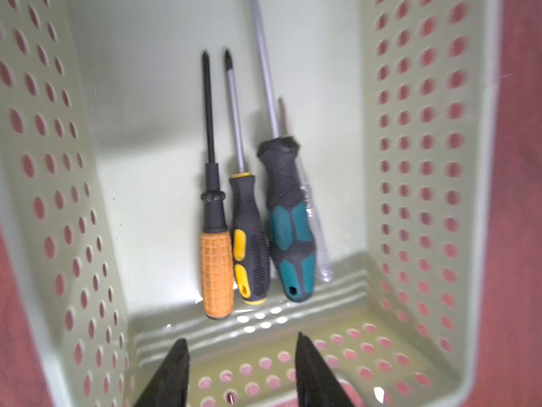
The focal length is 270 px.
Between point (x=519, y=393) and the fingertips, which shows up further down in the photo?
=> point (x=519, y=393)
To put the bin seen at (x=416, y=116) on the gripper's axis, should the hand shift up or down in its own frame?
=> up
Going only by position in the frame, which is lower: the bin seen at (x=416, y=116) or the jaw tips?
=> the jaw tips
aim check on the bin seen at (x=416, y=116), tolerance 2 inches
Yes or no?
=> no
